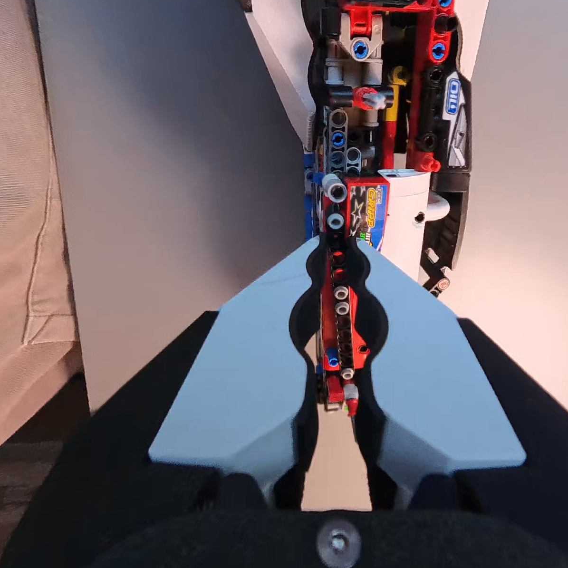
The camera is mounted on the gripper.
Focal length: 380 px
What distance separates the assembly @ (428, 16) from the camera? 0.129 m
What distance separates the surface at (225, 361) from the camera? 0.085 m
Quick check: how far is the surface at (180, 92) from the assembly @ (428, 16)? 0.162 m
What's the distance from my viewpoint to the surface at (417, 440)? 0.064 m
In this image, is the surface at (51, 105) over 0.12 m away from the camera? yes
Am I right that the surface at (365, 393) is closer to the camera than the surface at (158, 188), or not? yes
